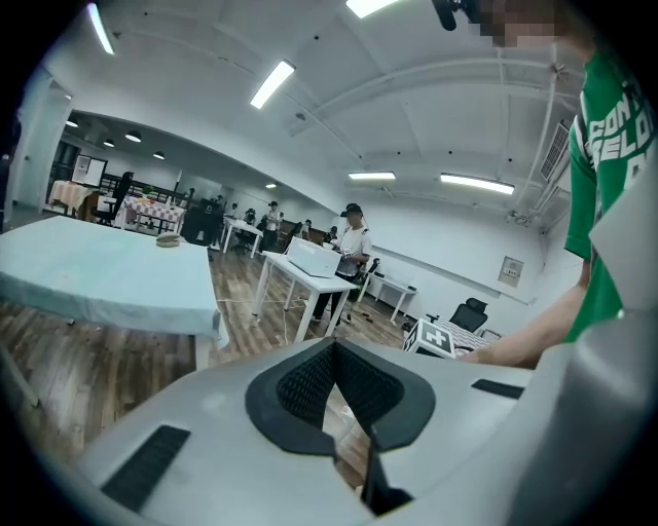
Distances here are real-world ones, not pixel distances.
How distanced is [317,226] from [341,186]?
166.8 centimetres

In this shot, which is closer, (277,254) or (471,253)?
(277,254)

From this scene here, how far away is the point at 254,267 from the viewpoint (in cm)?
315.4

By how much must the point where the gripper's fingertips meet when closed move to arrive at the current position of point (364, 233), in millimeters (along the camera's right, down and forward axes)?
(358, -394, 1644)

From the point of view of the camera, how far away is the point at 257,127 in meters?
2.671

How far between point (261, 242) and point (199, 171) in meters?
2.687

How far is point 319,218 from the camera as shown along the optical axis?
5.571 metres

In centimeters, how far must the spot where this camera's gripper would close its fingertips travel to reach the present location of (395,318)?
360.4

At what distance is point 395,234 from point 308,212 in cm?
308.2

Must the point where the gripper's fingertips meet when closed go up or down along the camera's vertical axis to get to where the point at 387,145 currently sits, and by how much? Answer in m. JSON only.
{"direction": "up", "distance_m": 2.507}

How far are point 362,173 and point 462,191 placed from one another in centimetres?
228.0

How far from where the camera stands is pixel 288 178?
3.663 m

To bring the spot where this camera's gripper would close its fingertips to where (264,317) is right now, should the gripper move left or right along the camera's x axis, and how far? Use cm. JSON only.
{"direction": "left", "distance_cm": 81.0}

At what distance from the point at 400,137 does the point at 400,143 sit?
0.537 feet

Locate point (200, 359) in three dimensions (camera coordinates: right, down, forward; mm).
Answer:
(-516, 377, 442)

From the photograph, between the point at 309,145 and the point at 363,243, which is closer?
the point at 363,243

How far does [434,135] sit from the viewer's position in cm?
187.6

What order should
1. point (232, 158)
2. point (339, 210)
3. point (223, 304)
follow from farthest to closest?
point (339, 210) → point (232, 158) → point (223, 304)

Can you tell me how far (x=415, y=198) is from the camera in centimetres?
374.5

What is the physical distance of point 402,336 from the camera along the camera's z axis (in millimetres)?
2457

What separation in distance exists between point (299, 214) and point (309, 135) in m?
2.656

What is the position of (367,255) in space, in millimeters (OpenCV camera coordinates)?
(403, -91, 1771)

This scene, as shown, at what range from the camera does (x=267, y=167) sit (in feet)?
10.590

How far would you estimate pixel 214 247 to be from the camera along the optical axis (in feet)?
10.125

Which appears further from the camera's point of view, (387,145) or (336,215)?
(336,215)

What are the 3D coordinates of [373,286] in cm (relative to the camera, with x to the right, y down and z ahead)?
(118.2, 66.4, 437.4)

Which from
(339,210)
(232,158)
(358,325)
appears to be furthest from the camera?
(339,210)
